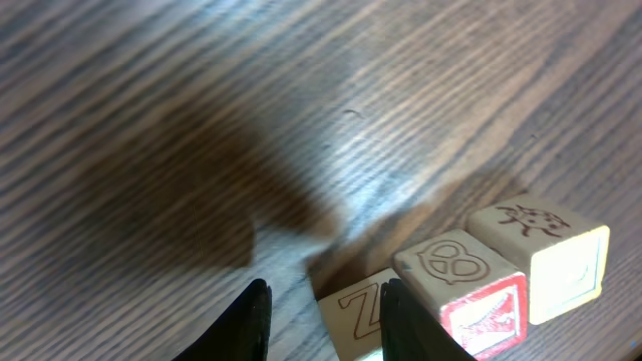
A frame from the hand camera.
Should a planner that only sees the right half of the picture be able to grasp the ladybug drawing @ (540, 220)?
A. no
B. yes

B.

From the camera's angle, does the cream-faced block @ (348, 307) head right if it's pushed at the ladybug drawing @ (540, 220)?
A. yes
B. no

A.

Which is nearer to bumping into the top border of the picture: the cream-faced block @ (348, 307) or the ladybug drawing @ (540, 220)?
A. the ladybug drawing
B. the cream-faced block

A.

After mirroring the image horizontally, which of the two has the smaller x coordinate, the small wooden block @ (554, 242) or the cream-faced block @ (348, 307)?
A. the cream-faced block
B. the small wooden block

B.

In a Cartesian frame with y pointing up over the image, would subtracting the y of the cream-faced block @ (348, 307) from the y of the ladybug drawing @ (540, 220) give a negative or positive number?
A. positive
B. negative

A.

